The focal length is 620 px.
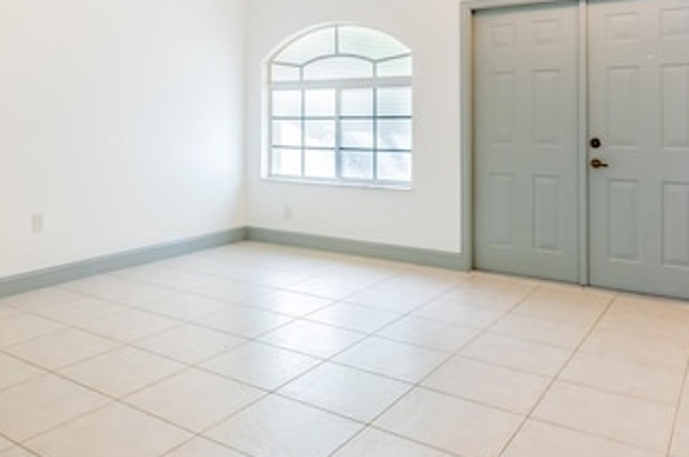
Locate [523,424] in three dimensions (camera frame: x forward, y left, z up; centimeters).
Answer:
(274, -68, -76)

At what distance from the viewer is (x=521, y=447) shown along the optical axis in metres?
2.56

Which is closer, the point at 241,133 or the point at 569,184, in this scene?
the point at 569,184

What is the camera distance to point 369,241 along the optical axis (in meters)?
5.65

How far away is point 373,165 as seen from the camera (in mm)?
5716

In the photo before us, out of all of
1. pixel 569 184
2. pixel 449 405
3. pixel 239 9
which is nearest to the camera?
pixel 449 405

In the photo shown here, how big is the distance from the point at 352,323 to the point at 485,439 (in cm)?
141

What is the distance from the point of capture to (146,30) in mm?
4903

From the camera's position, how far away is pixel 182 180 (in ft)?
17.9

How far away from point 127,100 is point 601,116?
3.58m

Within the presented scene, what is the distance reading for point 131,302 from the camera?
13.5 feet

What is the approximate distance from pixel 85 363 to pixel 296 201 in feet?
10.4

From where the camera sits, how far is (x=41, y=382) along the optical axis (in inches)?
112

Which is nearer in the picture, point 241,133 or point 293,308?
point 293,308

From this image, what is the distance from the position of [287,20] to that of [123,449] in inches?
175

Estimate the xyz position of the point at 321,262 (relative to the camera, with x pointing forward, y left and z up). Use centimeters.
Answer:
(547, 23, -27)

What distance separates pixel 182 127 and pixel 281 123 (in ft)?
3.71

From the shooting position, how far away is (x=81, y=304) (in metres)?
4.03

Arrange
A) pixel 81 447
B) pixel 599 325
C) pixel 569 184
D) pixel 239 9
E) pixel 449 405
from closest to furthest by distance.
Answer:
1. pixel 81 447
2. pixel 449 405
3. pixel 599 325
4. pixel 569 184
5. pixel 239 9

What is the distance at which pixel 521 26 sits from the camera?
489 centimetres

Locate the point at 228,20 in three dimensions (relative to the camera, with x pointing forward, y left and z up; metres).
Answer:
(5.77, 1.13, 2.03)

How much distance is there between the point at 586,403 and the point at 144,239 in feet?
11.6

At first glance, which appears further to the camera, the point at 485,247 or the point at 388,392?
the point at 485,247
